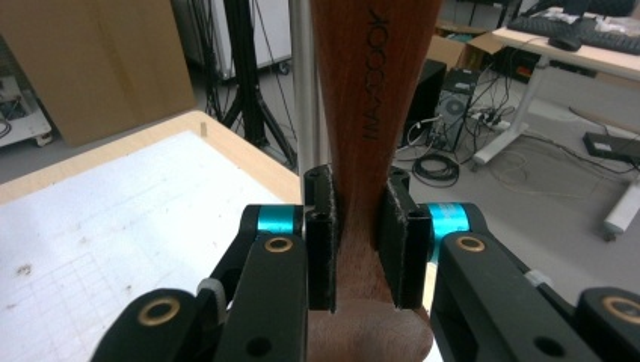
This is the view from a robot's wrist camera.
Do you see a brown wooden utensil anywhere?
=> yes
How far apart are the spot at (x=562, y=208) and the spot at (x=580, y=27) in real space, point to point? I need it in feet.
=> Estimated: 2.4 feet.
Camera-to-spot at (x=156, y=39) range? I need it in feet.
=> It's 5.7 feet away.
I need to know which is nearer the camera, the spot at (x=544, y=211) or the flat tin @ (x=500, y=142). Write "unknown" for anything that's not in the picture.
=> unknown
